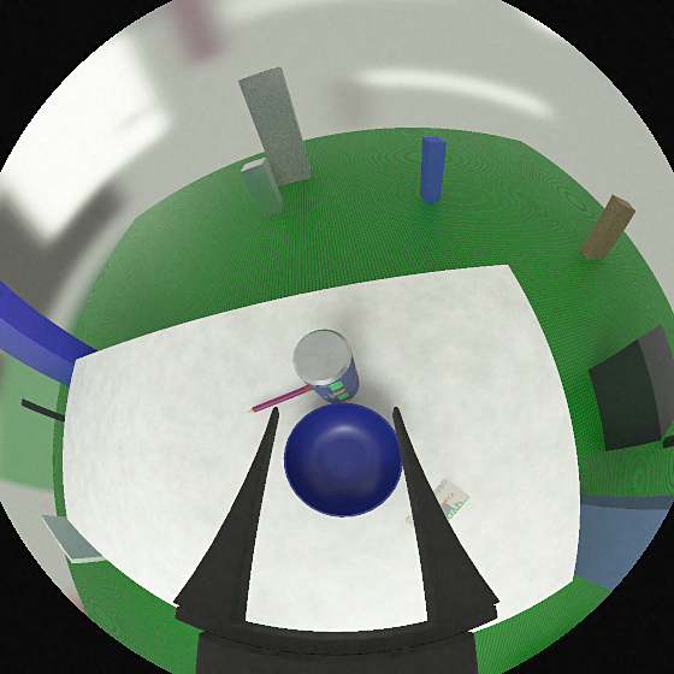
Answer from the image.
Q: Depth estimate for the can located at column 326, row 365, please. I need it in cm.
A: 24.4 cm
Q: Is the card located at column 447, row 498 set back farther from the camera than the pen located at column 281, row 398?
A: no
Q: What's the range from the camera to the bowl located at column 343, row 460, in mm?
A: 301 mm
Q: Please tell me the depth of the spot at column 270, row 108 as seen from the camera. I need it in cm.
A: 138.4 cm
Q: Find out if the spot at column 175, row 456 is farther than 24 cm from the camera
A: yes
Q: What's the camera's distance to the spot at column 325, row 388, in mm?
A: 250 mm
